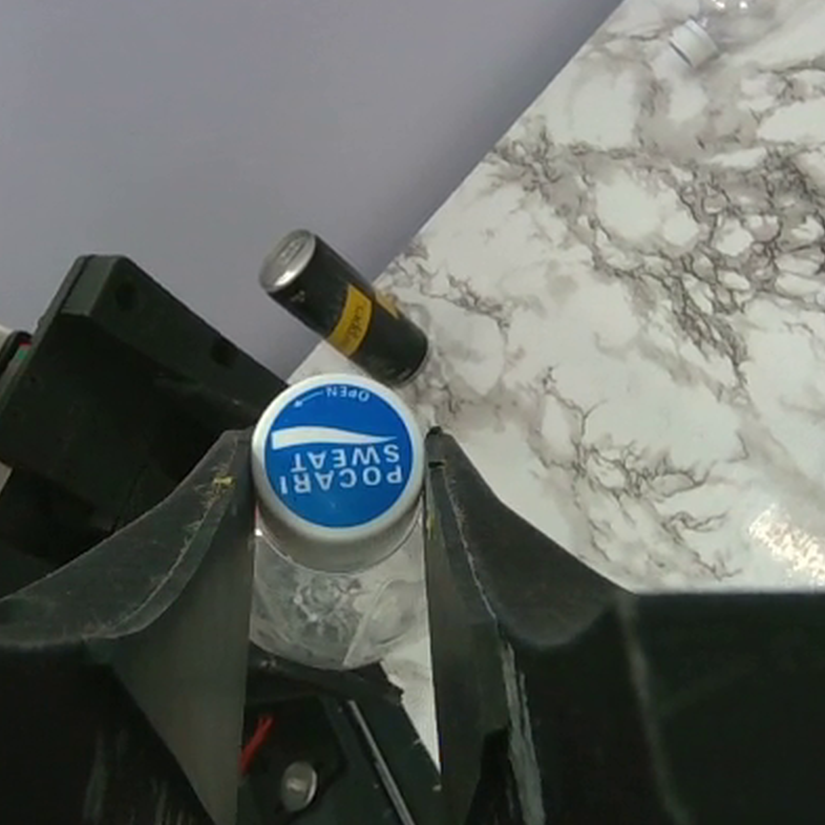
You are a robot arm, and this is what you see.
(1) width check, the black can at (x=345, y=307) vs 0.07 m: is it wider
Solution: no
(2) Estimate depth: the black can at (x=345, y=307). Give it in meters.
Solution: Somewhere near 0.605 m.
